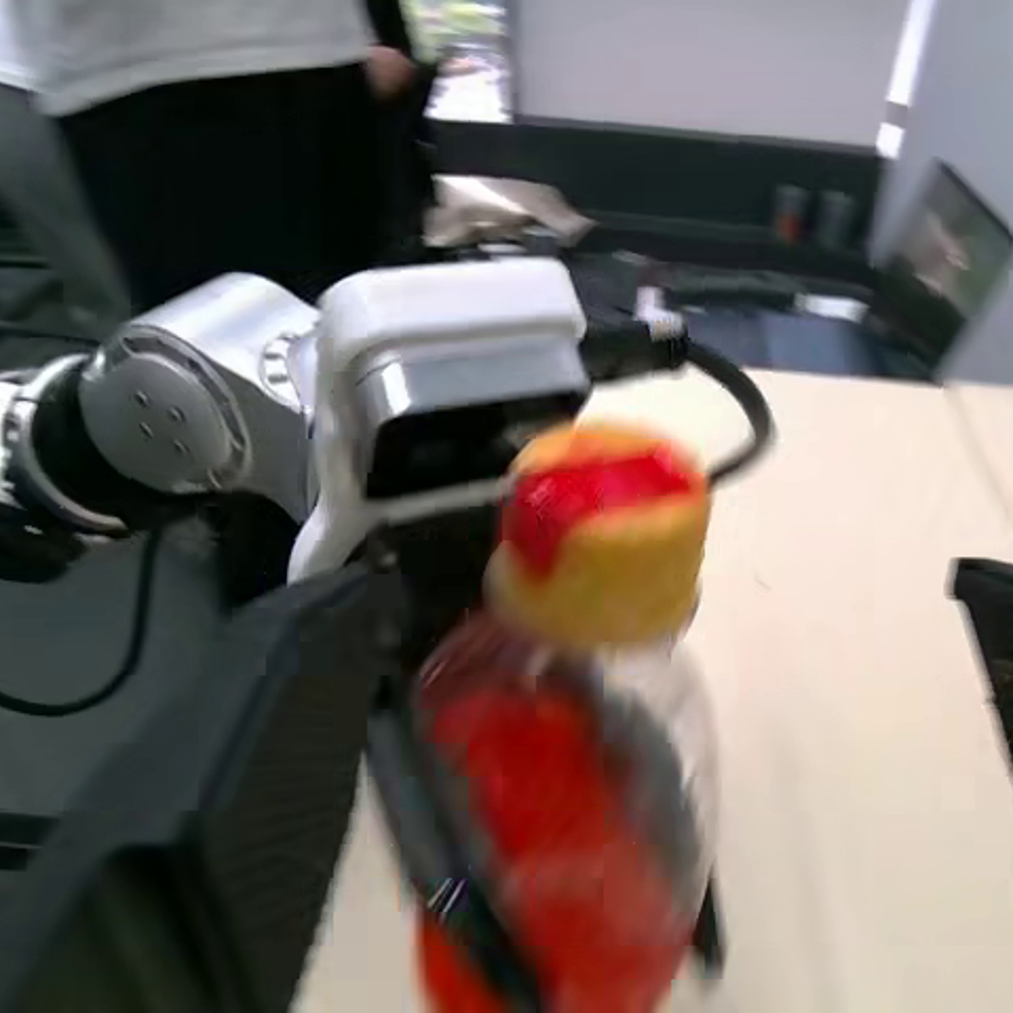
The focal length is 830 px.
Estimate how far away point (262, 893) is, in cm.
6.5
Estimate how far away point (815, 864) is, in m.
0.317
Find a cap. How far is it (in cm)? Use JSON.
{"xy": [598, 530], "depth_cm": 11.2}
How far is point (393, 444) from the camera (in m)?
0.137
